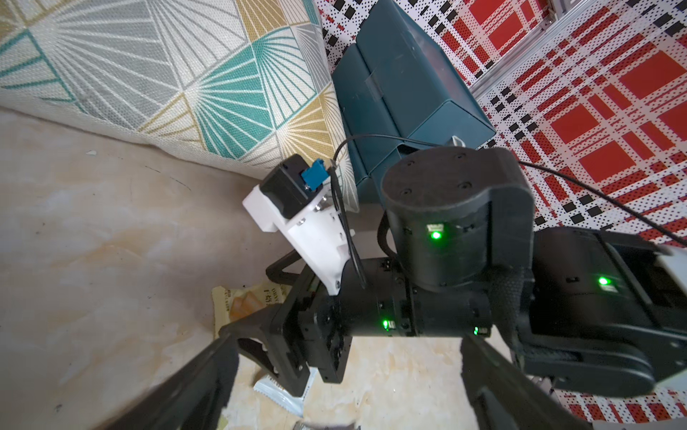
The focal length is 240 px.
How much further from the camera does point [325, 133] appear to be than point [529, 368] in inches? Tell me briefly.

Just about 6.0 inches.

Find the real distance, not the image one, between the cushion located at [167, 73] and the drawer located at [402, 85]. Report lengths in inches. Tell me briefly.

Estimated: 10.3 inches.

What's the camera depth reading for point [123, 243] in inches? Answer in a sentence.

The camera is 8.6 inches from point [123, 243].

Who's closer to the camera, the drawer located at [402, 85] or the cushion located at [167, 73]? Tell me briefly.

The cushion.

closest to cam between point [490, 46] and point [191, 344]? Answer in a sentence.

Point [191, 344] is closer to the camera.

